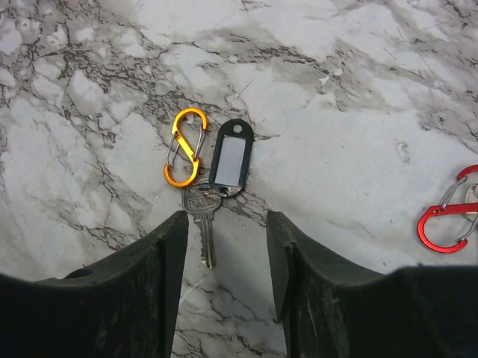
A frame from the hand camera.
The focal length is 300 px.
How far does the arm still need to advance before the fingertips are even with the key at (x=202, y=224)?
Approximately 1.0 centimeters.
Is the key at (x=202, y=224) on the left or right of the gripper as seen in the photo?
It's left for the key at (x=202, y=224).
